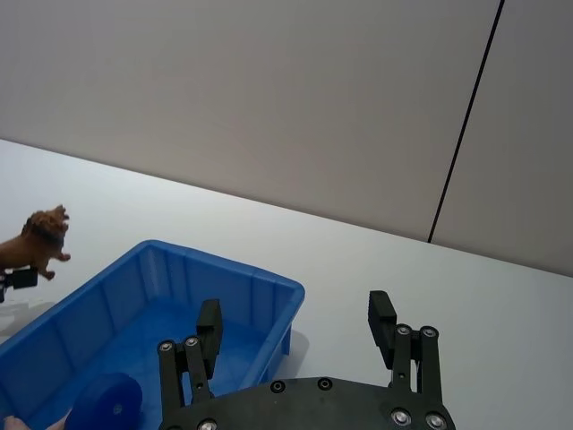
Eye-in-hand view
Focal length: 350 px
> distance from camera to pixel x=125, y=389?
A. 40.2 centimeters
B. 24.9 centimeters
B
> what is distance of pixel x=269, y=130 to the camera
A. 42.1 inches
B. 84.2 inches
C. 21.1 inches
C
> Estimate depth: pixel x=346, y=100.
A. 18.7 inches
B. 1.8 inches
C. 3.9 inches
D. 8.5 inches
A
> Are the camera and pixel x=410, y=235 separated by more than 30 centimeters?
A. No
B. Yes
B
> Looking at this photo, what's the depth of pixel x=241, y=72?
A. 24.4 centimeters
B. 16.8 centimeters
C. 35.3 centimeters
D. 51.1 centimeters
D
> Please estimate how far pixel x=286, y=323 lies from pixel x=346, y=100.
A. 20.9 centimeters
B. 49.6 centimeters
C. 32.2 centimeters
C
